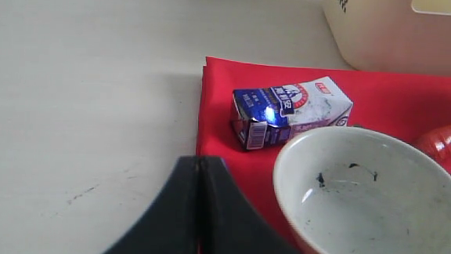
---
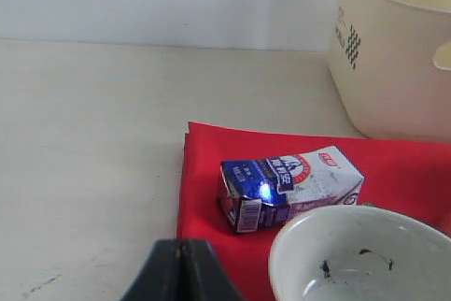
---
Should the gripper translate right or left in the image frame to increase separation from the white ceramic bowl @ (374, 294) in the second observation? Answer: left
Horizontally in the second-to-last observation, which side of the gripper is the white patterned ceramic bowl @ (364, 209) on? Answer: right
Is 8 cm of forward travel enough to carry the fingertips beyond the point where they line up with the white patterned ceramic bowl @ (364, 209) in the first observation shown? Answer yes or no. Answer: no
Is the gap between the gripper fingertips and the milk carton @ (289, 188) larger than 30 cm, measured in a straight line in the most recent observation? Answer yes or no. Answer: no
